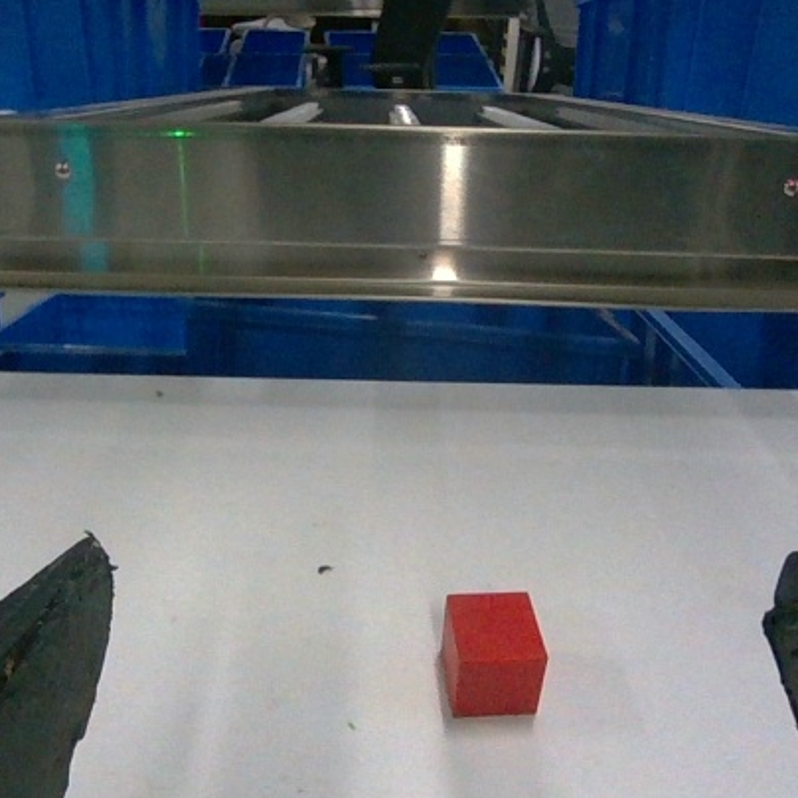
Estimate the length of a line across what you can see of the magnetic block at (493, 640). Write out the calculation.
Actual size ≈ 4.8 cm
Edges: (493, 593), (493, 716)
Size in the image = 716 - 593 = 123 px
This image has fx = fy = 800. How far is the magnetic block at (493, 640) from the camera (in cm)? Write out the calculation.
Distance from the camera = focal length × actual size / size in the image = 800 × 4.8 / 123 = 31.2 cm
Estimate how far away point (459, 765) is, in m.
0.30
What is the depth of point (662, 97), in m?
0.93
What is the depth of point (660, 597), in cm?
38.2
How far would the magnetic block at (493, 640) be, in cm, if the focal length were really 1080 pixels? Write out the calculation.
Distance from the camera = focal length × actual size / size in the image = 1080 × 4.8 / 123 = 42.1 cm
